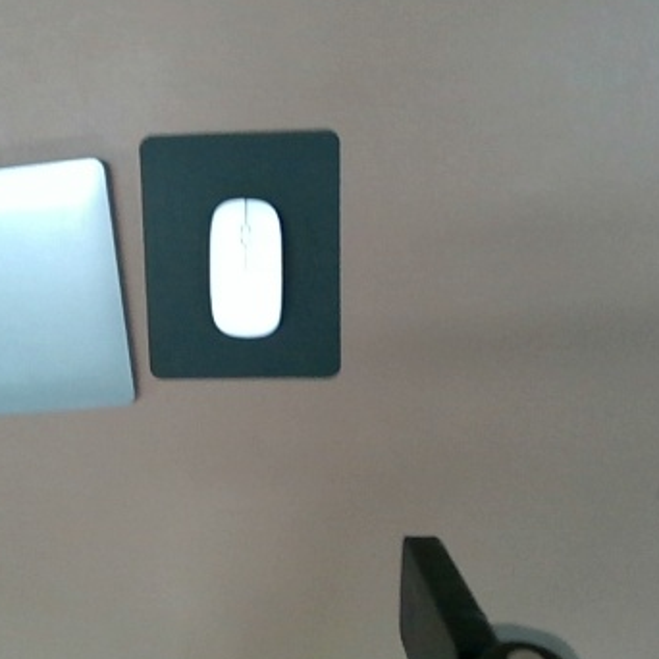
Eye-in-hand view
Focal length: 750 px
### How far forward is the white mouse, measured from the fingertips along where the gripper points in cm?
about 44.4 cm

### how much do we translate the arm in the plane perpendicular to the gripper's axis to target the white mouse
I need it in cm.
right 2.4 cm / up 7.0 cm

